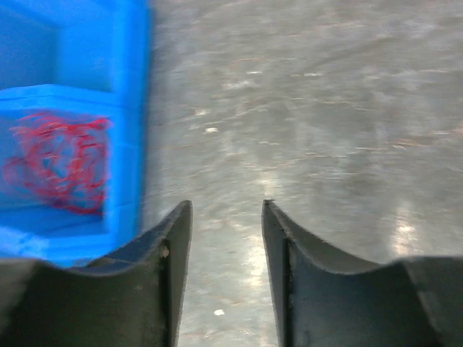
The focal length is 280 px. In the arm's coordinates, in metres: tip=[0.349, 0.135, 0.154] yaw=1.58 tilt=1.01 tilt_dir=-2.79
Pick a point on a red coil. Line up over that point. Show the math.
Red coil: pixel (58, 168)
Where the gripper would land: (294, 198)
Error right in the picture ≈ -0.367 m
Error up in the picture ≈ 0.043 m
Picture right, in the arm's axes = (cos(yaw), sin(yaw)) = (cos(1.58), sin(1.58)) = (-0.009, 1.000)
Picture up, in the arm's axes = (-sin(yaw), cos(yaw)) = (-1.000, -0.009)
Move = error right * picture right + error up * picture up = -0.367 * (-0.009, 1.000) + 0.043 * (-1.000, -0.009) = (-0.040, -0.367) m
Goal = tip + move = (0.349, 0.135) + (-0.040, -0.367) = (0.309, -0.232) m
Length of the move = sqrt((-0.040)^2 + (-0.367)^2) = 0.369 m
Lined up to begin with (within 0.02 m)? 0.369 >= 0.02, so no
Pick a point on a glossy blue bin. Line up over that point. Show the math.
Glossy blue bin: pixel (74, 56)
Where the gripper would land: (294, 198)
Error right in the picture ≈ -0.327 m
Error up in the picture ≈ 0.212 m
Picture right, in the arm's axes = (cos(yaw), sin(yaw)) = (cos(1.58), sin(1.58)) = (-0.009, 1.000)
Picture up, in the arm's axes = (-sin(yaw), cos(yaw)) = (-1.000, -0.009)
Move = error right * picture right + error up * picture up = -0.327 * (-0.009, 1.000) + 0.212 * (-1.000, -0.009) = (-0.209, -0.329) m
Goal = tip + move = (0.349, 0.135) + (-0.209, -0.329) = (0.140, -0.194) m
Length of the move = sqrt((-0.209)^2 + (-0.329)^2) = 0.390 m
Lined up to begin with (within 0.02 m)? 0.390 >= 0.02, so no
